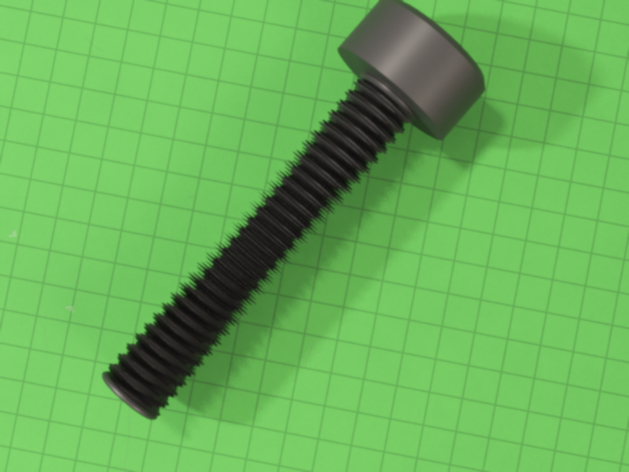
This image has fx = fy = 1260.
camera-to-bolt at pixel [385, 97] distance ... 335 mm.
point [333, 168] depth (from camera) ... 335 mm.
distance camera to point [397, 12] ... 327 mm.
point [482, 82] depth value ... 333 mm.
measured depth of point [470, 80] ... 329 mm.
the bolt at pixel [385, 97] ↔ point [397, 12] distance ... 23 mm.
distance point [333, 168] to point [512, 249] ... 60 mm.
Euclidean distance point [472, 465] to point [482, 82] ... 108 mm.
